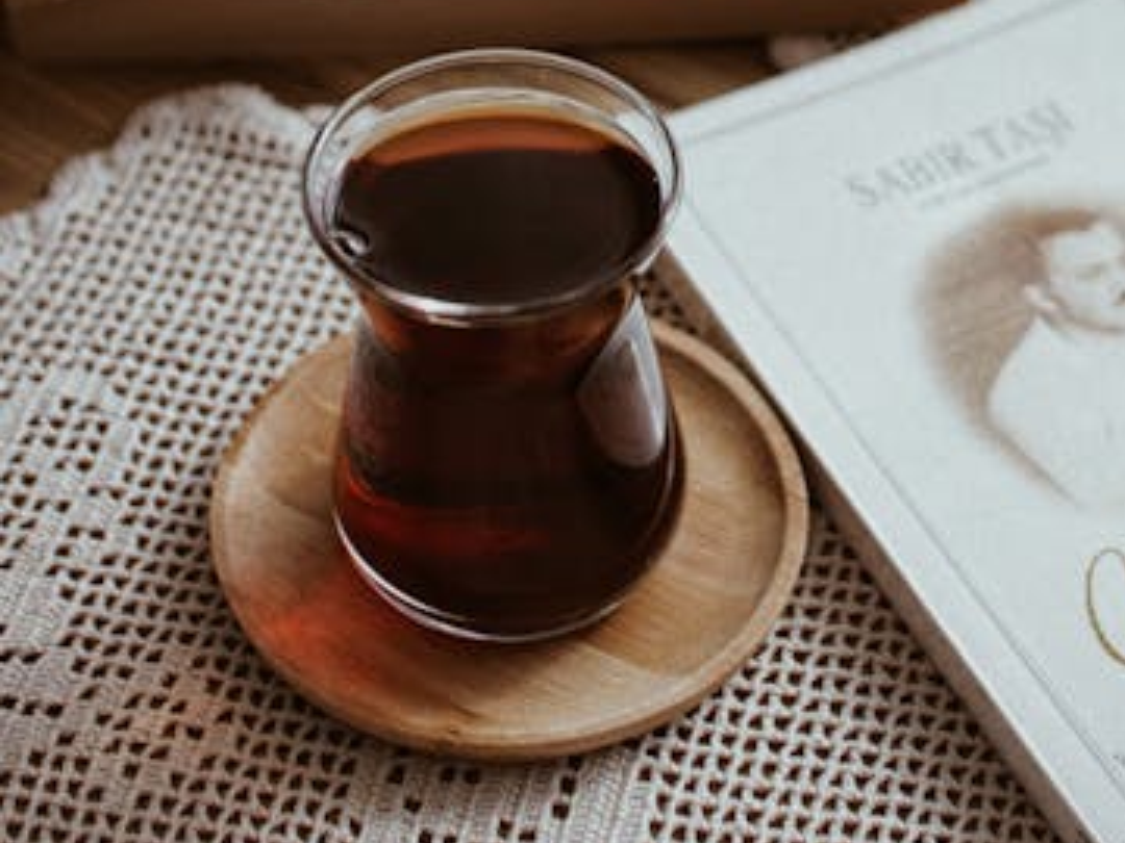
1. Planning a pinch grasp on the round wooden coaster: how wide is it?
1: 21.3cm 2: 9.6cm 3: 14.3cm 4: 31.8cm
2: 9.6cm
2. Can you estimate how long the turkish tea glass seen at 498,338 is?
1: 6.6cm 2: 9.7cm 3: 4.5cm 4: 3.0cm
2: 9.7cm
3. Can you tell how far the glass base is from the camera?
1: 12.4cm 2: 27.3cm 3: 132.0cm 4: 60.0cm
4: 60.0cm
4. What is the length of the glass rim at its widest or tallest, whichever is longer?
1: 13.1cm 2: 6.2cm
2: 6.2cm
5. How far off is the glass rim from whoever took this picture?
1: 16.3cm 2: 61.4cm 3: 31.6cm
2: 61.4cm
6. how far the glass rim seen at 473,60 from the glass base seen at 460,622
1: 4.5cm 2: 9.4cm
2: 9.4cm
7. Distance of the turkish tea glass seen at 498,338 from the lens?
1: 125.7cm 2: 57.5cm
2: 57.5cm
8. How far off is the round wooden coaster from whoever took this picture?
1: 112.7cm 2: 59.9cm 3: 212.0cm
2: 59.9cm
